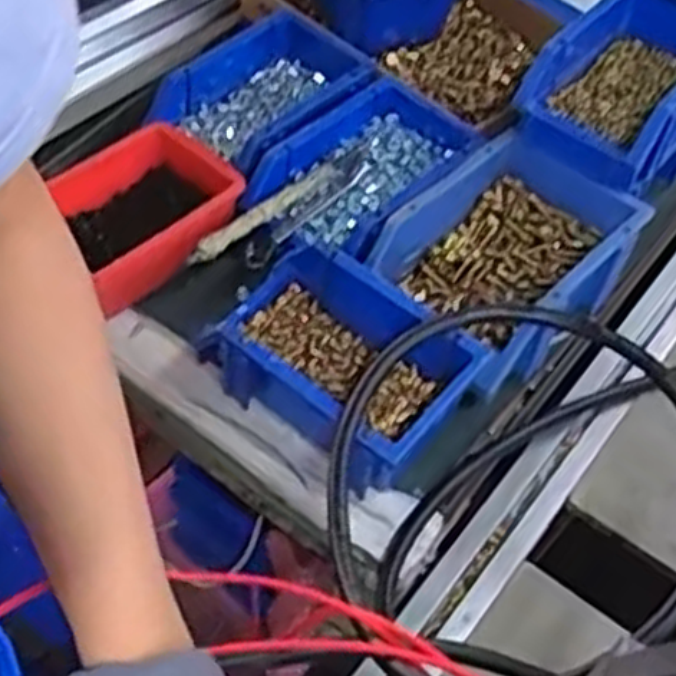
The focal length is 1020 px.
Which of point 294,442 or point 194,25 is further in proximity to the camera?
point 194,25

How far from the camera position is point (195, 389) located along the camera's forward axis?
2.195 feet

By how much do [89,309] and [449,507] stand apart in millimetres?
307

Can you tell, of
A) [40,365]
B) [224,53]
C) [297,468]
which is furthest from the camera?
[224,53]

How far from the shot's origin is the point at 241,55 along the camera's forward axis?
0.822 metres

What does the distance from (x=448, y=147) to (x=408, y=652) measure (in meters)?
0.418

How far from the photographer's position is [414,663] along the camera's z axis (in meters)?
0.448

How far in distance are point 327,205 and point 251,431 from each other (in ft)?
0.614

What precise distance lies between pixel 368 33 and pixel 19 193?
49.3 cm

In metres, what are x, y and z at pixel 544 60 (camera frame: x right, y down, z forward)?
(0.143, -0.193, 0.726)

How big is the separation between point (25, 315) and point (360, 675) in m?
0.335

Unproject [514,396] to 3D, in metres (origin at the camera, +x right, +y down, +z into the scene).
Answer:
(0.115, 0.038, 0.686)

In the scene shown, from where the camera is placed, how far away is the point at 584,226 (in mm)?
740

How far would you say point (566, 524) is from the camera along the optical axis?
693 mm

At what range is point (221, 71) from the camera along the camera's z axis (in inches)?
31.94

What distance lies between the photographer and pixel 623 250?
69.9 cm

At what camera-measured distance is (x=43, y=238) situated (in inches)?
15.98

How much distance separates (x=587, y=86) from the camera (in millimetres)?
779

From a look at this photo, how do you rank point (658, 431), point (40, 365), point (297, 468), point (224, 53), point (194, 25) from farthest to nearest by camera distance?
1. point (194, 25)
2. point (224, 53)
3. point (658, 431)
4. point (297, 468)
5. point (40, 365)

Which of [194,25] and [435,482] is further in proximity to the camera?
[194,25]

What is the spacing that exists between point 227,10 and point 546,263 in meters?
0.394

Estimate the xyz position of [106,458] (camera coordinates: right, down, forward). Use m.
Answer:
(-0.092, 0.048, 0.405)
